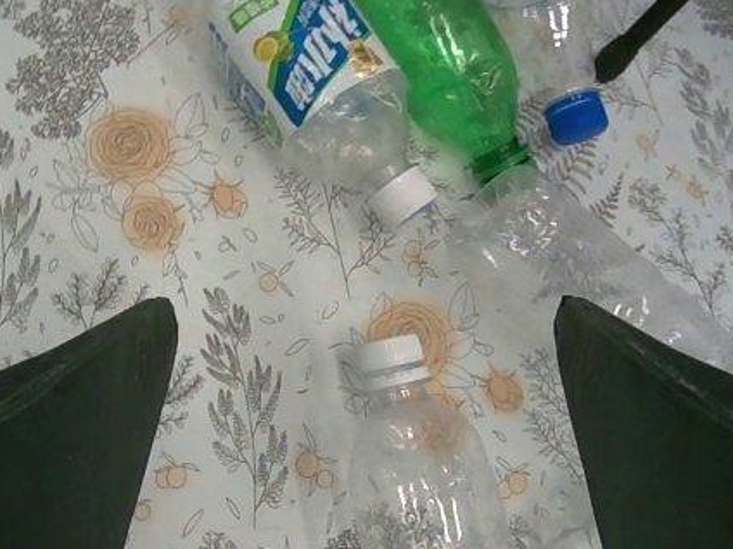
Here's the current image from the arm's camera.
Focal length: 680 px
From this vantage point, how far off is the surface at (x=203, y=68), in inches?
~13.8 in.
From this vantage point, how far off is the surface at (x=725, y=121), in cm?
~41.1 cm.
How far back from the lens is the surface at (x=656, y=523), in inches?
~3.9 in.
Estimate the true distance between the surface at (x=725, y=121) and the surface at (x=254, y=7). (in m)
~0.297 m.
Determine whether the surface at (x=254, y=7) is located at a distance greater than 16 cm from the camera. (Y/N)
Y.
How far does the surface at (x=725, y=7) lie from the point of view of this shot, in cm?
~42.7 cm.
